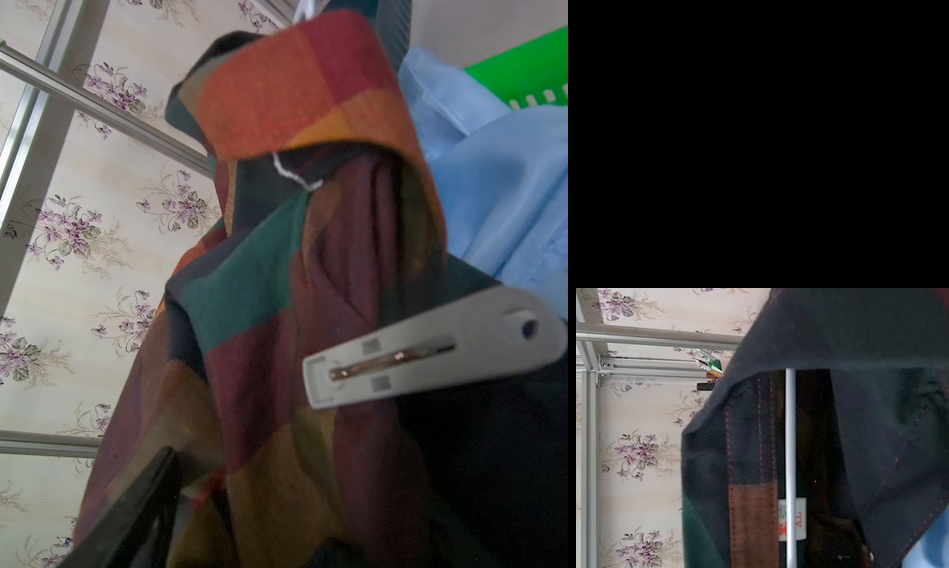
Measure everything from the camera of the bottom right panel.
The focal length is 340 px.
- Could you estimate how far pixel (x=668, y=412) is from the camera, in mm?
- 946 millimeters
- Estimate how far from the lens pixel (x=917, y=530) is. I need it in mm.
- 135 millimeters
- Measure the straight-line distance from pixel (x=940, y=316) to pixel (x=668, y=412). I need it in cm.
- 89.8 centimeters
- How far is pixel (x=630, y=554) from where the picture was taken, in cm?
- 81.7 centimeters
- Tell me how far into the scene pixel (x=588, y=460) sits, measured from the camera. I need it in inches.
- 32.8 inches
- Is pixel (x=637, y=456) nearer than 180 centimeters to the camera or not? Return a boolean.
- true
